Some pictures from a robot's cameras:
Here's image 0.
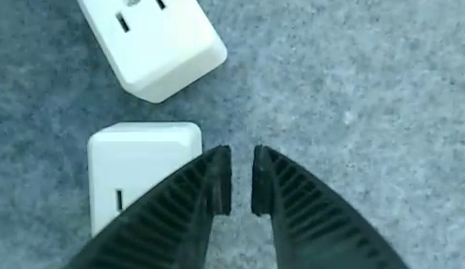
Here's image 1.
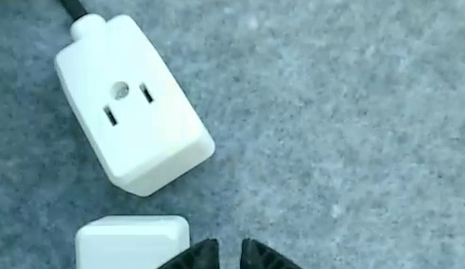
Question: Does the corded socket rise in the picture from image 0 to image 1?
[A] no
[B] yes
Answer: [A]

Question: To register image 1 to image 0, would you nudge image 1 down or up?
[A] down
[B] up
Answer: [B]

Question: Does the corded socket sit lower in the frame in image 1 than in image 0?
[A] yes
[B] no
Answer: [A]

